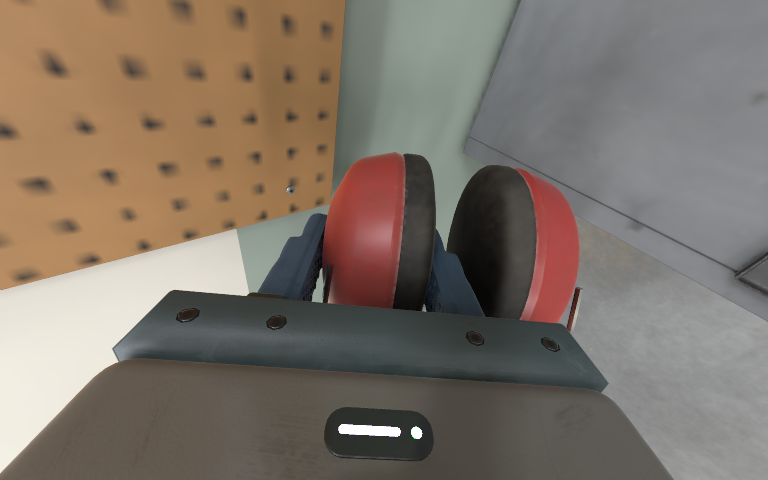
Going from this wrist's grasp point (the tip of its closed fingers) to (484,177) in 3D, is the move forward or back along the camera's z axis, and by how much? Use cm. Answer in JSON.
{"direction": "back", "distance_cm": 2.4}

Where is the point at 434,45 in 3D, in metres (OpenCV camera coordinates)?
(0.047, -0.180, 0.257)

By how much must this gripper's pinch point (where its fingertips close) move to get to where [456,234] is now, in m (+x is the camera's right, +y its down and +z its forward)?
(0.050, 0.000, 0.003)

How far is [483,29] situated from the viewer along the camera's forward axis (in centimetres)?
28.4

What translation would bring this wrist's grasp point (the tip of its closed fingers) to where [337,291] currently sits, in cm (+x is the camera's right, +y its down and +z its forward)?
(-1.4, 2.5, -4.4)

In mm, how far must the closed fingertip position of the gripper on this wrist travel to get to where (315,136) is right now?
100

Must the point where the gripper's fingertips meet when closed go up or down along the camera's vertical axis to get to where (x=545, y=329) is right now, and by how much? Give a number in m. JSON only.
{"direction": "down", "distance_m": 0.028}

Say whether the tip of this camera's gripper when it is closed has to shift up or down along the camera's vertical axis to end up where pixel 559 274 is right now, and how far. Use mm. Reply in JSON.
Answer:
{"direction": "down", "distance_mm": 18}

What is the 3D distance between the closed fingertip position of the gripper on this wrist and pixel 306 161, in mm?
97

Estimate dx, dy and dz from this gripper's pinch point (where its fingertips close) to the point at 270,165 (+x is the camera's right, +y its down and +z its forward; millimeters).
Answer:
(-76, -51, 38)

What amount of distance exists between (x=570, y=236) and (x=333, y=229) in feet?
0.337

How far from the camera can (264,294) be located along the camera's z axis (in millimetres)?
89

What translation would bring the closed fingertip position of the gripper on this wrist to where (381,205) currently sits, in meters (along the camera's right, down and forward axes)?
(0.005, -0.011, -0.051)

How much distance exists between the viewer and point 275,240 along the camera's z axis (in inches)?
10.85

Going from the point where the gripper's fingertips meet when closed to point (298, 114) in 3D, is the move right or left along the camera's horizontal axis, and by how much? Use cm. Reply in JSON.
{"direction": "left", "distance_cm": 5.3}

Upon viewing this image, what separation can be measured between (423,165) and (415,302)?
0.060 meters

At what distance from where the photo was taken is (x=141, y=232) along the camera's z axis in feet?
0.570

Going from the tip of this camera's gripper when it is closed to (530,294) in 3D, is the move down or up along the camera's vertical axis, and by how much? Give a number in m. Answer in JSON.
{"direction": "down", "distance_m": 0.026}

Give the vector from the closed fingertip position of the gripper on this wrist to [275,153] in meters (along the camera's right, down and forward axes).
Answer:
(-0.071, -0.059, 0.035)
